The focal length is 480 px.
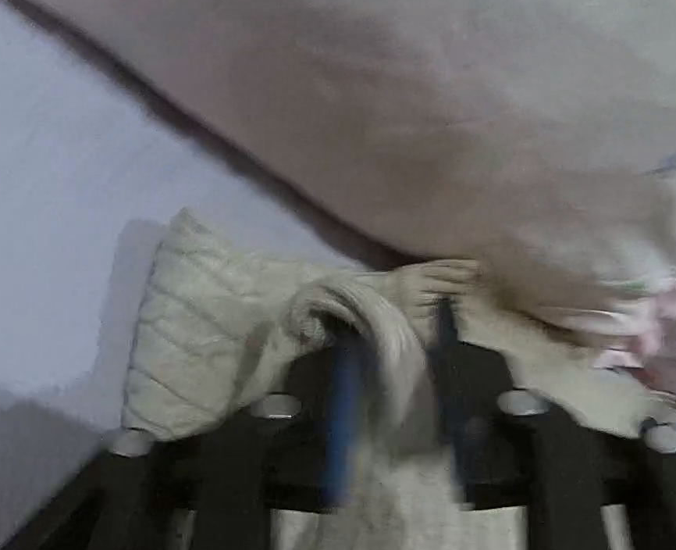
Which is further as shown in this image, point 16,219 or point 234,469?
point 16,219

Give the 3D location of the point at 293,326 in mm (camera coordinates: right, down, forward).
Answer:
(-12, 14, 127)

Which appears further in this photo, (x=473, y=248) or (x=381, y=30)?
(x=473, y=248)

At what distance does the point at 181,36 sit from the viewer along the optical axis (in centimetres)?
12.6

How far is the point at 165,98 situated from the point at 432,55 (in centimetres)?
9.2

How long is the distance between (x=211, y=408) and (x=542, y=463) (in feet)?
0.301

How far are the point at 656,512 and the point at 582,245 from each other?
0.146 metres

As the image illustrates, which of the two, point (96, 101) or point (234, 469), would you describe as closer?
point (234, 469)

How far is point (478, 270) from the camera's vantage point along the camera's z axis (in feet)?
0.671

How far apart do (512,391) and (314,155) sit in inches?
4.08

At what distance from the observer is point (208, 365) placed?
13.4cm

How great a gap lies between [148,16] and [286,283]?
0.094m

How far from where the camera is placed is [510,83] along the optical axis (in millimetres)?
122

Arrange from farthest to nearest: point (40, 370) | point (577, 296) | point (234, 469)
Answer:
point (577, 296), point (40, 370), point (234, 469)

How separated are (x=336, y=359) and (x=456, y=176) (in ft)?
0.271

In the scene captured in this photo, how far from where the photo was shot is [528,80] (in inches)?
4.74

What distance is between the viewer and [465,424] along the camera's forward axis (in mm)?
84

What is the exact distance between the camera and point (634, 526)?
0.211 ft

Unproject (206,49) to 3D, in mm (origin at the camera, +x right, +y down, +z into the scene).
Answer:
(-41, -65, 128)

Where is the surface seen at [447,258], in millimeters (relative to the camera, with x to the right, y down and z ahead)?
(46, -7, 200)

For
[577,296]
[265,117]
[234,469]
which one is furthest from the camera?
[577,296]

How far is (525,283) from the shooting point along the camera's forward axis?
214mm

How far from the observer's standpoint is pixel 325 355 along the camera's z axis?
0.341 ft
